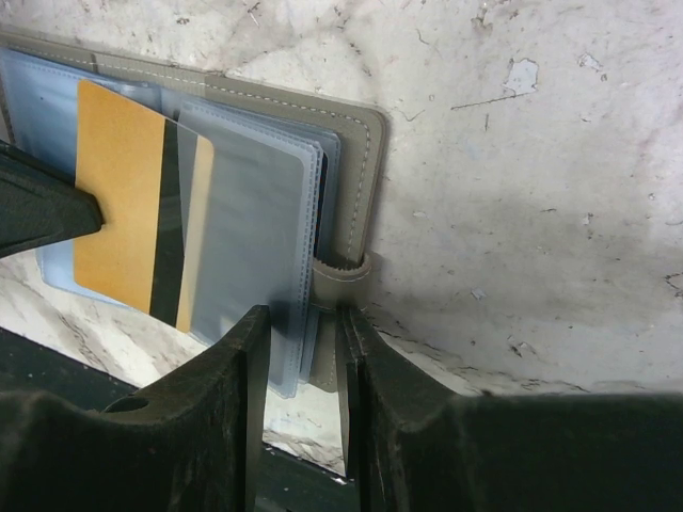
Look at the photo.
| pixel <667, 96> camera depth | 3.8 inches. |
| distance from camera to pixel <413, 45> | 4.4 inches. |
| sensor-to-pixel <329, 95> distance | 5.0 inches. |
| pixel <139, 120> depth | 5.7 inches. |
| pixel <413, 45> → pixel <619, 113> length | 1.9 inches. |
